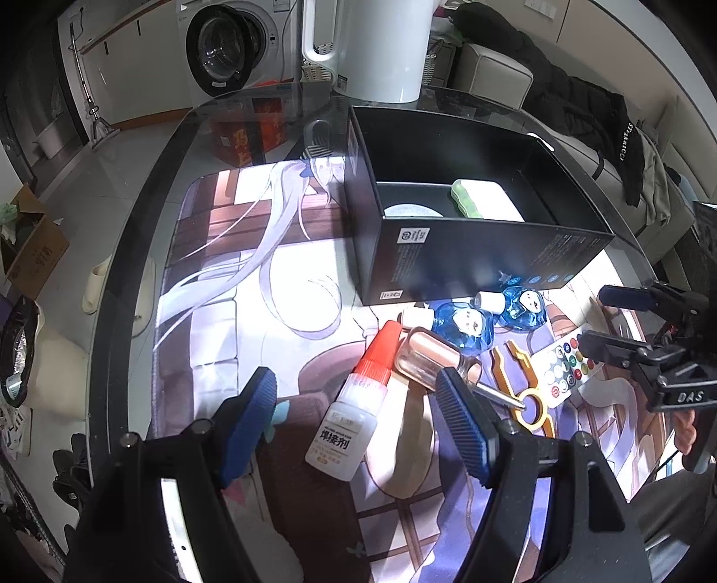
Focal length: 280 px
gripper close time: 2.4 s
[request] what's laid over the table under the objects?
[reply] a mat with an anime-style print
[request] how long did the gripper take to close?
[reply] 2.4 s
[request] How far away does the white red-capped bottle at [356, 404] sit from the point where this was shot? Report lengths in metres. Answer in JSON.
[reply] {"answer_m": 0.120}
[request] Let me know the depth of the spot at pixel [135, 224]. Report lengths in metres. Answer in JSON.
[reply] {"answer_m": 0.197}
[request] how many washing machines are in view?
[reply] one
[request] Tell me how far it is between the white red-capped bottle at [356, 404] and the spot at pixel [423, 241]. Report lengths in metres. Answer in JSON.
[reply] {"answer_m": 0.079}
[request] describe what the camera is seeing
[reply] A robot gripper is over a printed mat on a table with a red-capped bottle, small blue bottles, an open black box and other small items, with a washing machine and a sofa in the background.
